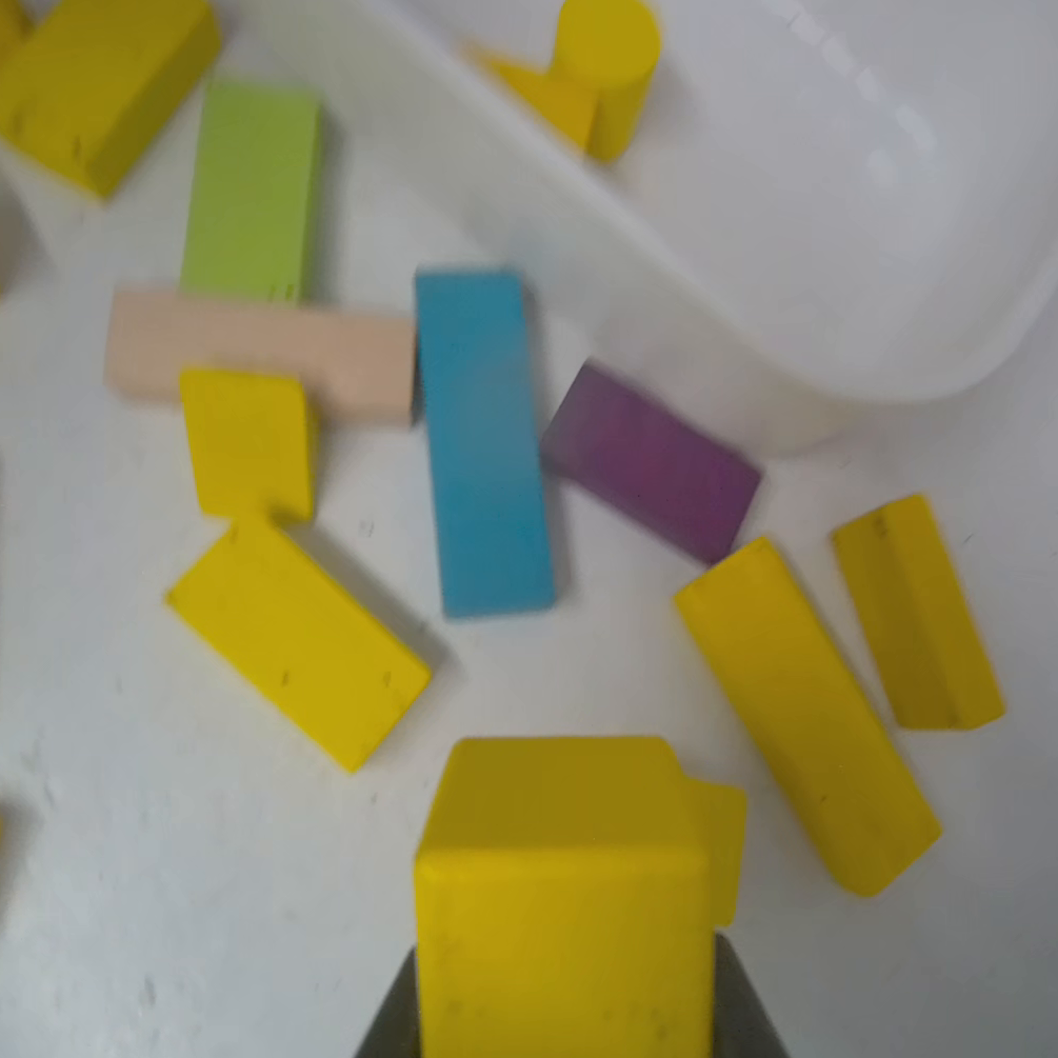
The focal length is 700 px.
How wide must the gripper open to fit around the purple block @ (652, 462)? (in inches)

1.3 inches

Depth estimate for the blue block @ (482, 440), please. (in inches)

7.6 inches

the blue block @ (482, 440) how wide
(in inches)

1.2 inches

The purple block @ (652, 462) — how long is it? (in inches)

2.4 inches

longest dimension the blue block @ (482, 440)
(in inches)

3.6 inches

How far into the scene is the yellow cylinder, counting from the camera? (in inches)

7.9 inches

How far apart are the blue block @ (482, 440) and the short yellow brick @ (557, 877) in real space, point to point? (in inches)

5.5 inches

